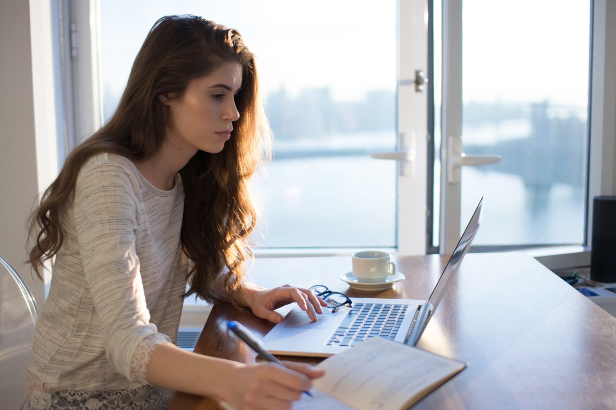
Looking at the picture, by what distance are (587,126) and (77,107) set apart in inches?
79.6

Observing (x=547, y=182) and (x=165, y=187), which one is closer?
(x=165, y=187)

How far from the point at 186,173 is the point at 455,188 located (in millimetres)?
1183

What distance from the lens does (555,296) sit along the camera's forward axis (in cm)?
118

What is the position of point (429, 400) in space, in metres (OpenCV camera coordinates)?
(0.16, 0.25, 0.75)

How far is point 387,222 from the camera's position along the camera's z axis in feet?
7.73

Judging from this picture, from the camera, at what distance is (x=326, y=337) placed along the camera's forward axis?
962 millimetres

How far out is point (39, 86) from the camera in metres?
2.01

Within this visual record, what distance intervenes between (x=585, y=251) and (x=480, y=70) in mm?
863

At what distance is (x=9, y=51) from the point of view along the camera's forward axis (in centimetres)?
194

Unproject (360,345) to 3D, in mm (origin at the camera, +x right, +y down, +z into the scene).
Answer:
(75, 202, 835)

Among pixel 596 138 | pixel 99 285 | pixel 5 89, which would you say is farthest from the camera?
pixel 596 138

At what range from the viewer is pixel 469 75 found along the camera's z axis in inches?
87.3

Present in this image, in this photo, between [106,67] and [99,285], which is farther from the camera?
[106,67]

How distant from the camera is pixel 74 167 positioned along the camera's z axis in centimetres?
102

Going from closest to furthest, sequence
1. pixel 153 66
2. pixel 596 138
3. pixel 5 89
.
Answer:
pixel 153 66, pixel 5 89, pixel 596 138

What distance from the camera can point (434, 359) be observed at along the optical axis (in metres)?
0.78

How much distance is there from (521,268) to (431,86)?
1.03 metres

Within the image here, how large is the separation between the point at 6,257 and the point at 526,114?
2007mm

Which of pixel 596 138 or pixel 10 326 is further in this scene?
pixel 596 138

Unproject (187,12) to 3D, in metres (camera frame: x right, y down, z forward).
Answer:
(-0.47, -0.75, 2.25)

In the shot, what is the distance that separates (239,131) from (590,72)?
1612mm

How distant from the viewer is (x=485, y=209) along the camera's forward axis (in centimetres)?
237
